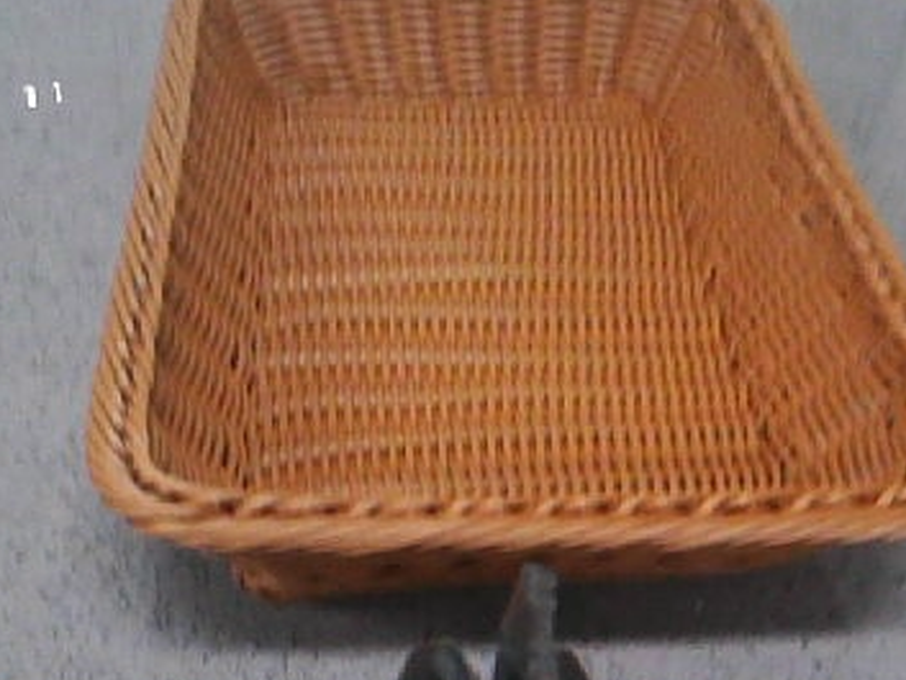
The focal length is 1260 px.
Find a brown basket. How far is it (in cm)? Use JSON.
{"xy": [512, 270], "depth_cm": 47.1}
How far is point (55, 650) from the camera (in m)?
0.352
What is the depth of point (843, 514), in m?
0.322
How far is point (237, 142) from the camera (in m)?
0.490
